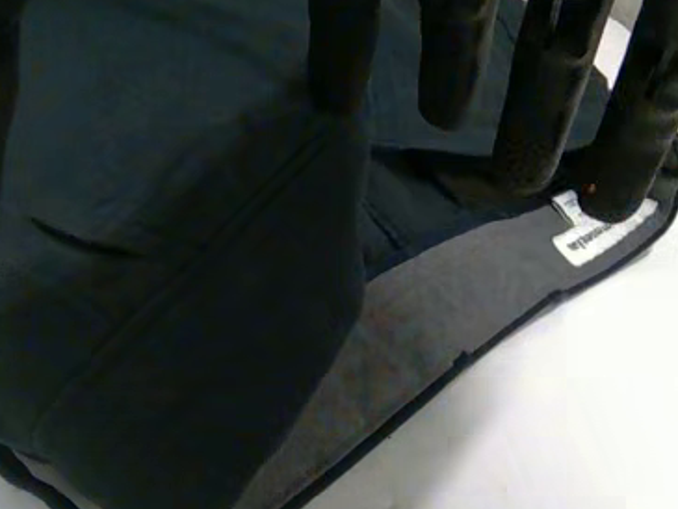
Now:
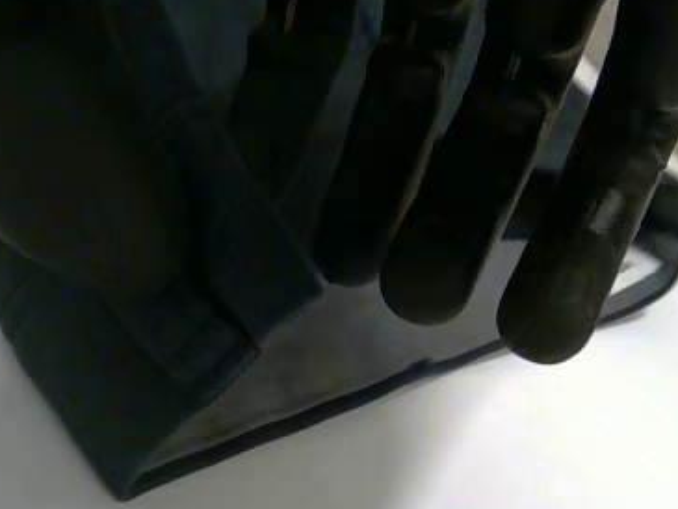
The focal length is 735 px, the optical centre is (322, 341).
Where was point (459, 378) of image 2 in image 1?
[493, 357]
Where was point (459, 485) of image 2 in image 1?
[498, 450]
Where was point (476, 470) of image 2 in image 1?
[511, 434]
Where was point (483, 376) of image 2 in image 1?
[507, 349]
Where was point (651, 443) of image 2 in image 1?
[666, 375]
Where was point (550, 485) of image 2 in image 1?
[577, 433]
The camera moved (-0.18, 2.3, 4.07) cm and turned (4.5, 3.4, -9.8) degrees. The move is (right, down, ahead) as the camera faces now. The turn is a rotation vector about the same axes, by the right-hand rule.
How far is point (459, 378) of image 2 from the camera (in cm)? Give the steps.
Match in image 1: (493, 357)
Lens distortion: small
Corrected for the turn = (493, 357) rotated by (-4.5, -3.4, 9.8) degrees = (439, 439)
Disparity in y = 439 - 378 = 61 px
Pixels from centre = 439 - 341 = 98 px
Depth = (focal length × move down - pixels from centre × move ahead) / disparity = (735 × 2.3 - 98 × 4.07) / 61 = (1690.5 - 398.86) / 61 = 1291.64 / 61 = 21.2 cm
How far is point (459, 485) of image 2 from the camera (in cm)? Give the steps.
Match in image 1: (498, 450)
Lens distortion: small
Corrected for the turn = (498, 450) rotated by (-4.5, -3.4, 9.8) degrees = (429, 533)
Disparity in y = 533 - 485 = 48 px
Pixels from centre = 533 - 341 = 192 px
Depth = (focal length × move down - pixels from centre × move ahead) / disparity = (735 × 2.3 - 192 × 4.07) / 48 = (1690.5 - 781.44) / 48 = 909.06 / 48 = 18.9 cm
